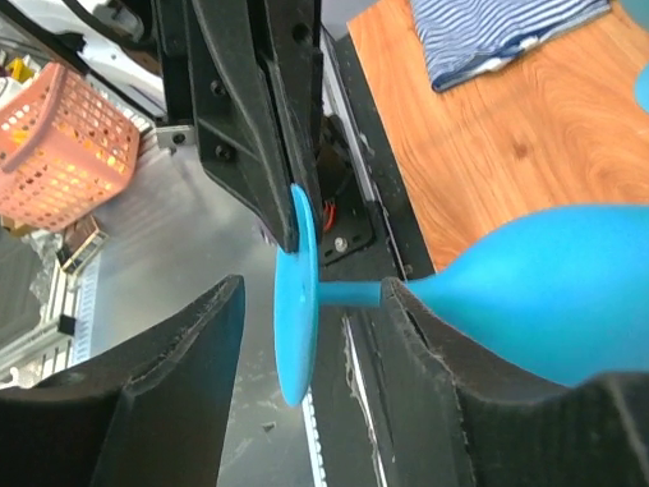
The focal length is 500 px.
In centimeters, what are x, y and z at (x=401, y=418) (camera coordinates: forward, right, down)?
(10.5, 1.6, 3.6)

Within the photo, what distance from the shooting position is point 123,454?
0.06 meters

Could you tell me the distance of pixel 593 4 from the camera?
468mm

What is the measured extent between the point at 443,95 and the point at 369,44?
0.544 feet

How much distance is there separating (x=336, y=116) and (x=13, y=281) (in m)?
2.87

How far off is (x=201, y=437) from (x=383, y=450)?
0.34 meters

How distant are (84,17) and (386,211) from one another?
322 millimetres

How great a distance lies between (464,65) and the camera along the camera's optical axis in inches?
20.29

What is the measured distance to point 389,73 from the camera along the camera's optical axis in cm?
60.2

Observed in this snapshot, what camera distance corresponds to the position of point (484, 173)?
46.9cm

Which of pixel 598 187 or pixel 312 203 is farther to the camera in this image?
pixel 598 187

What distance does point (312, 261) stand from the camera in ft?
0.55

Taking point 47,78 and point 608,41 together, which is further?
point 47,78

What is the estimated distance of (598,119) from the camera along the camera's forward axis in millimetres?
426

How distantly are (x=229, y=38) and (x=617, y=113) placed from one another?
1.241 feet

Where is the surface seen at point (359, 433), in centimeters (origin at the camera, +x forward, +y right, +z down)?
(42.8, 3.0, 16.2)

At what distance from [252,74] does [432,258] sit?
319 mm

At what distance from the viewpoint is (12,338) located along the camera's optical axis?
2.56 metres

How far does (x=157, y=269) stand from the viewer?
27.45 inches

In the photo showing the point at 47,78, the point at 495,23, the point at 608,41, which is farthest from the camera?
the point at 47,78

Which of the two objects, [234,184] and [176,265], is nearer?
[234,184]

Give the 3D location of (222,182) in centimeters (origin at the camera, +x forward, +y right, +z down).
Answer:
(21.6, -4.4, -2.7)

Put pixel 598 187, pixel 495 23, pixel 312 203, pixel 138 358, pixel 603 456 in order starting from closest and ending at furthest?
pixel 603 456 < pixel 138 358 < pixel 312 203 < pixel 598 187 < pixel 495 23
